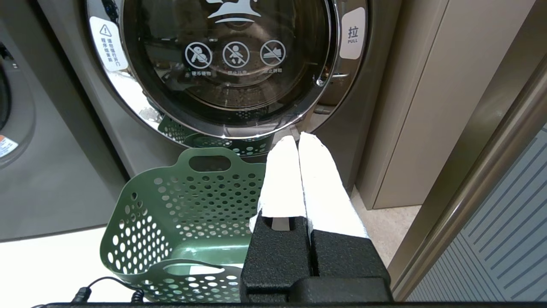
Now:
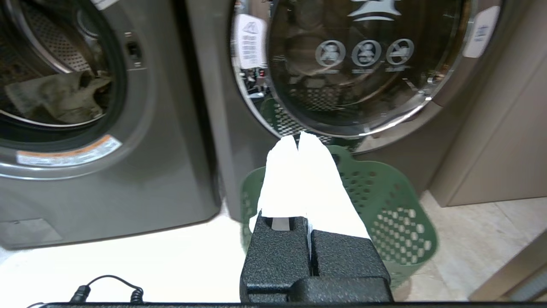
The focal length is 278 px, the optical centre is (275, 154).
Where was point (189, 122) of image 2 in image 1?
[81, 123]
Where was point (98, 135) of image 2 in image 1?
out of view
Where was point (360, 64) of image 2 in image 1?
[233, 66]
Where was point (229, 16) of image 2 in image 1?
[82, 18]
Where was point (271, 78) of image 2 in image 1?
[140, 81]
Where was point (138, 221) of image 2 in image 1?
[54, 220]
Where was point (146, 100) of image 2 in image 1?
[31, 101]
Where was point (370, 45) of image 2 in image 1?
[237, 47]
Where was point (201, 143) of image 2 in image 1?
[102, 143]
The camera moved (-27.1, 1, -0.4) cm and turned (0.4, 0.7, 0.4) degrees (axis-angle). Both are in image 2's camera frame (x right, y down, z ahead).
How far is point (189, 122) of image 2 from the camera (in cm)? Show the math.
Same point in image 1: (81, 123)
Lens distortion: small
With the camera's turn undone = (81, 123) rotated by (-0.4, -0.7, -0.4) degrees = (76, 126)
Parallax in x = 76 - 189 = -113 px
Pixels from centre = 76 - 275 = -199 px
Depth = (focal length · move right - pixels from centre · move ahead) / parallax = (278 · (-27.1) - (-199) · (-0.4)) / (-113) = (-7533.8 - 79.6) / (-113) = -7613.4 / (-113) = 67.4 cm
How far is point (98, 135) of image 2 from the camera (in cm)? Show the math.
Same point in image 1: out of view, so can't triangulate
Depth ≈ 66.6 cm
